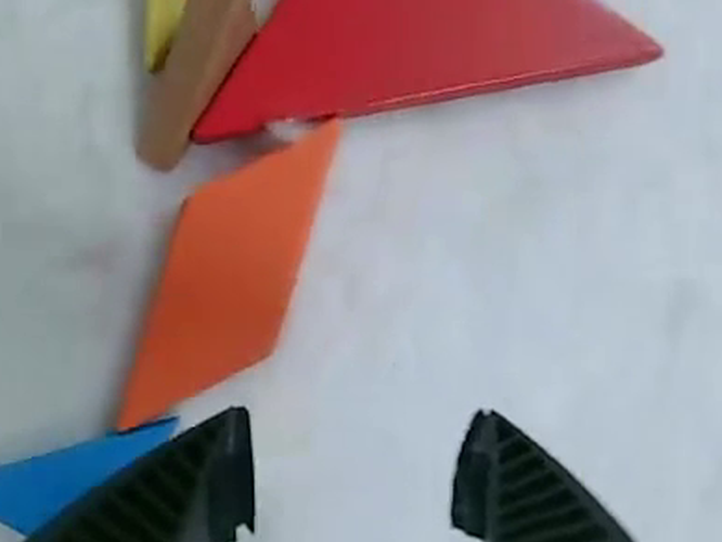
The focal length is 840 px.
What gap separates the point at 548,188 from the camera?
0.184 m

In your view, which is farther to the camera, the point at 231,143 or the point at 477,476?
the point at 231,143

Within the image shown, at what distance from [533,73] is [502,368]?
6.1cm

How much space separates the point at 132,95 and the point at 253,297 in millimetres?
49

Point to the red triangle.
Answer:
(414, 13)

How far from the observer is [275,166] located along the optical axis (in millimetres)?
168

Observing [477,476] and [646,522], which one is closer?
[477,476]

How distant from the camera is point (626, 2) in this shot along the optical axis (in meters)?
0.187

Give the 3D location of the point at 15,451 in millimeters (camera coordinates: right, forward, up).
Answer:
(-72, 170, -38)

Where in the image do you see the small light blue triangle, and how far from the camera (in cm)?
(52, 481), 16.5 cm

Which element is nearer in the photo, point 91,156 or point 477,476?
point 477,476

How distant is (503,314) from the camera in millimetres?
183

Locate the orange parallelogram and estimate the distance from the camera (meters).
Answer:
(231, 281), 0.168 meters

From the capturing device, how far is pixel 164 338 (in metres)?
0.167

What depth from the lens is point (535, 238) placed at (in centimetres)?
18.4

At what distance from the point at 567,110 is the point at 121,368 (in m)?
0.109

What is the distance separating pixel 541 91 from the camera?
184mm

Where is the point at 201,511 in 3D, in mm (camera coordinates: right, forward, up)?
(-21, 107, -31)

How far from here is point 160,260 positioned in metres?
0.173

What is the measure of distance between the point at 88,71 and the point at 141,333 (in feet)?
0.182
